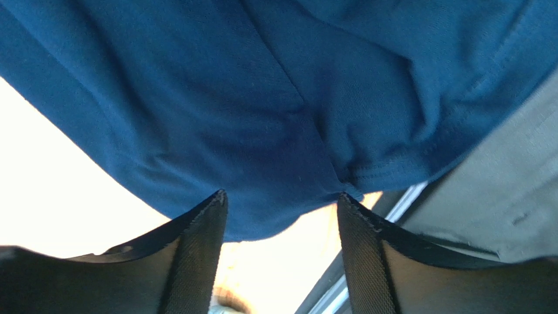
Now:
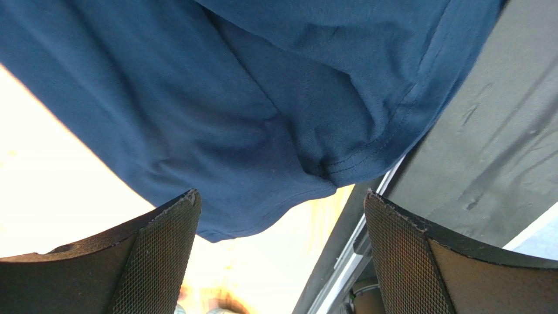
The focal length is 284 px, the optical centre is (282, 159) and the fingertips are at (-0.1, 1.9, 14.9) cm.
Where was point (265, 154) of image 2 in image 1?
[285, 152]
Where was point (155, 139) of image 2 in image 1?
[150, 130]
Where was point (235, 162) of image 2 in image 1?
[247, 161]
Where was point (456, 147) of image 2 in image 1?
[515, 154]
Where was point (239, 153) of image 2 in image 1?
[253, 151]
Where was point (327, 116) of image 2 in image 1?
[364, 111]
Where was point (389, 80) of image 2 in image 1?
[452, 70]
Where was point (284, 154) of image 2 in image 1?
[308, 154]
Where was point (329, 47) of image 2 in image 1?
[390, 20]
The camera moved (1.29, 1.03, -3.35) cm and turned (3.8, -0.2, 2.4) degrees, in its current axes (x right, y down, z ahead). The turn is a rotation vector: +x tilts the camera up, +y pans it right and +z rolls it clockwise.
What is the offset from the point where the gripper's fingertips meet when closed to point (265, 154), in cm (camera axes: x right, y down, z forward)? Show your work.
Match in image 1: (285, 152)
Lens distortion: small
Corrected for the turn = (285, 152) rotated by (-3.8, 0.2, -2.4) degrees = (286, 171)
Disparity in x = 286 − 265 = 21 px
Pixels from centre = 286 − 282 = 4 px
Depth = (focal length × move right − pixels from centre × move ahead) / disparity = (284 × 1.29 − 4 × (-3.35)) / 21 = (366.36 − (-13.4)) / 21 = 379.76 / 21 = 18.1 cm
Right of the camera = (x − centre x) × depth / focal length = (265 − 282) × 18.1 / 284 = -1.1 cm
Down from the camera = (y − centre y) × depth / focal length = (154 − 159) × 18.1 / 284 = -0.3 cm
From the fingertips = (right, down, depth) − fingertips = (-1.1, -0.3, 18.1) − (-0.1, 1.9, 14.9) = (-1.0, -2.2, 3.2) cm
Between the fingers? no
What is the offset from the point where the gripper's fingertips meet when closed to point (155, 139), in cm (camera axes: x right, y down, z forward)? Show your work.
Match in image 1: (150, 130)
Lens distortion: small
Corrected for the turn = (150, 130) rotated by (-3.8, 0.2, -2.4) degrees = (151, 154)
Disparity in y = 154 − 139 = 15 px
Pixels from centre = 154 − 159 = -5 px
Depth = (focal length × move down − pixels from centre × move ahead) / disparity = (284 × 1.03 − (-5) × (-3.35)) / 15 = (292.52 − 16.75) / 15 = 275.77 / 15 = 18.4 cm
Right of the camera = (x − centre x) × depth / focal length = (155 − 282) × 18.4 / 284 = -8.2 cm
Down from the camera = (y − centre y) × depth / focal length = (139 − 159) × 18.4 / 284 = -1.3 cm
From the fingertips = (right, down, depth) − fingertips = (-8.2, -1.3, 18.4) − (-0.1, 1.9, 14.9) = (-8.1, -3.2, 3.5) cm
Between the fingers? no
